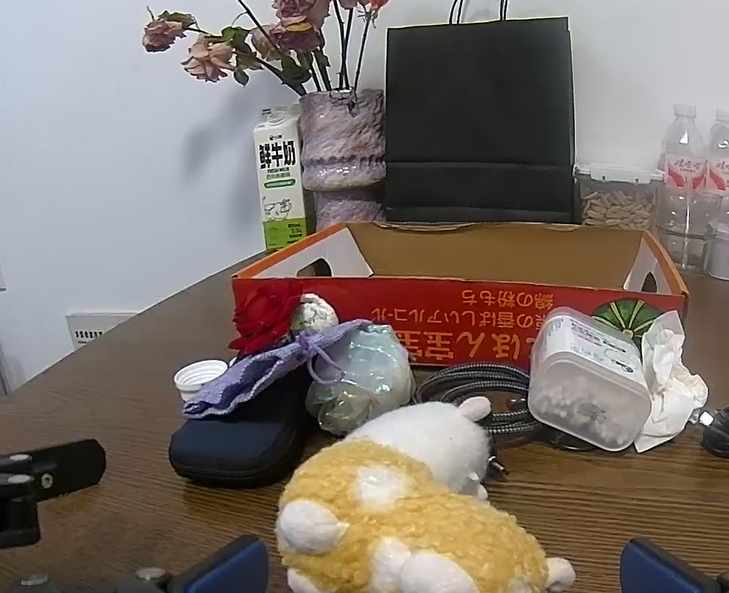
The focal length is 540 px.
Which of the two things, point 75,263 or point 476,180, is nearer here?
point 476,180

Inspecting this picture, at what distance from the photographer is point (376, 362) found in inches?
11.54

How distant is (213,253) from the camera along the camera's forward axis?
1072 mm

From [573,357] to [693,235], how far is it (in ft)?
1.519

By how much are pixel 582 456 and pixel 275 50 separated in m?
0.734

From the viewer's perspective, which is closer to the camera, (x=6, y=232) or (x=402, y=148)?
(x=402, y=148)

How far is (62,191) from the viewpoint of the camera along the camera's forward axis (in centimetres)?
122.0

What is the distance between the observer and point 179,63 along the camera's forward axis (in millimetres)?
979

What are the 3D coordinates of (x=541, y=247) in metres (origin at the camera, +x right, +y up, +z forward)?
(0.180, 0.055, 0.542)

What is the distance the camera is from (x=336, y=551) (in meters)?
0.168

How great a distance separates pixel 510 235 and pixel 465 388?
0.829ft

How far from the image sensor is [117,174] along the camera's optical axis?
1.126m

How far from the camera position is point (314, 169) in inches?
31.16

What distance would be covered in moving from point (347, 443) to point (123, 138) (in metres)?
1.112

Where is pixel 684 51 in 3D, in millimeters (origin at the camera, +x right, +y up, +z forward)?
(427, 380, 627)

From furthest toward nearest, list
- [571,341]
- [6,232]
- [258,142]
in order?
1. [6,232]
2. [258,142]
3. [571,341]

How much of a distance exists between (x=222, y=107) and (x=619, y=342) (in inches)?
34.74

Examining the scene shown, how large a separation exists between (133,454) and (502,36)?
24.85 inches

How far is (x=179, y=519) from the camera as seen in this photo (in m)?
0.254

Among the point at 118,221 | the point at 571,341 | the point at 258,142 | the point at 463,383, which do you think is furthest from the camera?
the point at 118,221

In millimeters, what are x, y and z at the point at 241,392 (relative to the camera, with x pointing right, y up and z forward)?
(-66, -49, 281)

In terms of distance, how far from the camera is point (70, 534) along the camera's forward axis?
0.248 m
